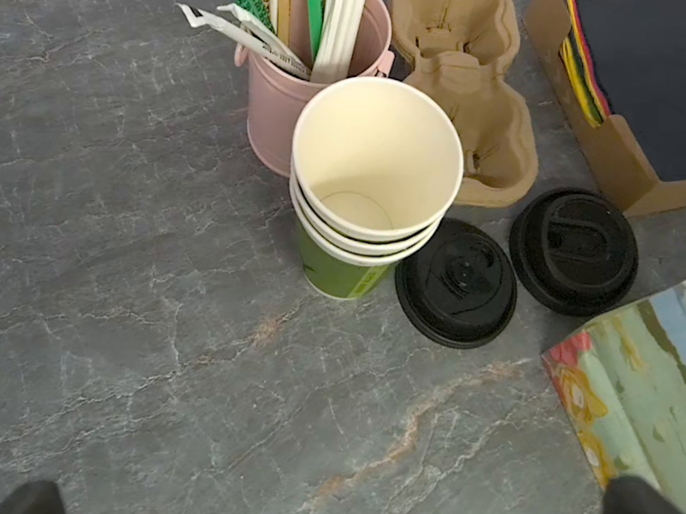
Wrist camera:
[INFO] camera range to the surface at (279, 132): 39.1 cm
[INFO] true distance the surface at (494, 375) to the surface at (279, 132): 21.9 cm
[INFO] the surface at (494, 375) z distance from camera: 40.9 cm
[INFO] the surface at (1, 285) to the surface at (575, 39) straight line: 47.5 cm
[INFO] estimated depth of the surface at (204, 81): 45.5 cm
[INFO] closer to viewer the surface at (345, 134) vs the surface at (1, 285): the surface at (345, 134)
